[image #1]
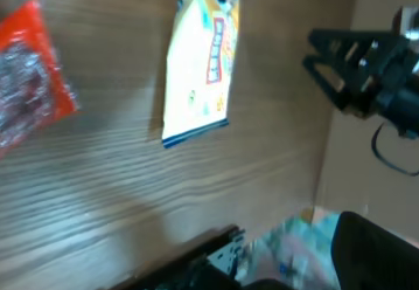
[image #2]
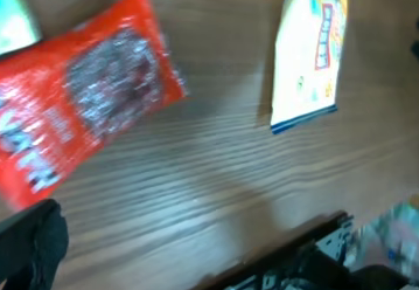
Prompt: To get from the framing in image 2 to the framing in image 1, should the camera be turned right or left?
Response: Right

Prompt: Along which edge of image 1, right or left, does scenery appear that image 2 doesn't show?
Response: Right

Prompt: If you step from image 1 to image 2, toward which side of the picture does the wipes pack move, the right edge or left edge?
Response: Right edge

